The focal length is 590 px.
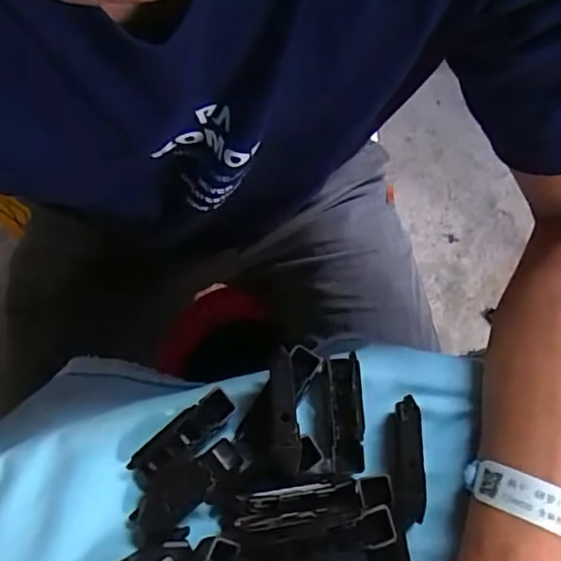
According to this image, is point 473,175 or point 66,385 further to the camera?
point 473,175

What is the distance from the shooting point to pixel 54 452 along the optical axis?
1.119ft

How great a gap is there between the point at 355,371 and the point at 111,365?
0.748 ft

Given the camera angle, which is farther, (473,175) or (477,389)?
(473,175)

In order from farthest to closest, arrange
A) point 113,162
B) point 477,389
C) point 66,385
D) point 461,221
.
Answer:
point 461,221
point 66,385
point 113,162
point 477,389

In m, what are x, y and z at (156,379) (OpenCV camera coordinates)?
(-0.101, 0.080, 0.477)

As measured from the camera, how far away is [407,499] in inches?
12.56

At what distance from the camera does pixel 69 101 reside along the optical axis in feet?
0.978

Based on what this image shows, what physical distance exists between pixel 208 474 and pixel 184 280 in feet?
1.201

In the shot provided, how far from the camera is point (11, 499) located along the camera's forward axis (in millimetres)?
332

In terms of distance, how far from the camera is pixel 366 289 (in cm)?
62.7

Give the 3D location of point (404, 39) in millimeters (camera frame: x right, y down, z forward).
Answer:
(63, -123, 300)

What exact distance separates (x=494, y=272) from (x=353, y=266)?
0.719 meters

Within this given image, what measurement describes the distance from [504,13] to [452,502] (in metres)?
0.255

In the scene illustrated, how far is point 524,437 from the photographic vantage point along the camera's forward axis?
0.293 metres

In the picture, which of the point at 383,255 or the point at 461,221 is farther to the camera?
the point at 461,221

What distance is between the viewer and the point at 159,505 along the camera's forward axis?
1.067 ft

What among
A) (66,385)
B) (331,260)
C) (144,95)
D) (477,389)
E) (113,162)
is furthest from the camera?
(331,260)

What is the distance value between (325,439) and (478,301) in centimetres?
96.4

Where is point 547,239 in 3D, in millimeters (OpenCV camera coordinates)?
(160, -24, 352)

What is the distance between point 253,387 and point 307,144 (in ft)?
0.531

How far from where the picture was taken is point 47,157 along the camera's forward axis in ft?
1.140

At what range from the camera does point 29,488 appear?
335 mm
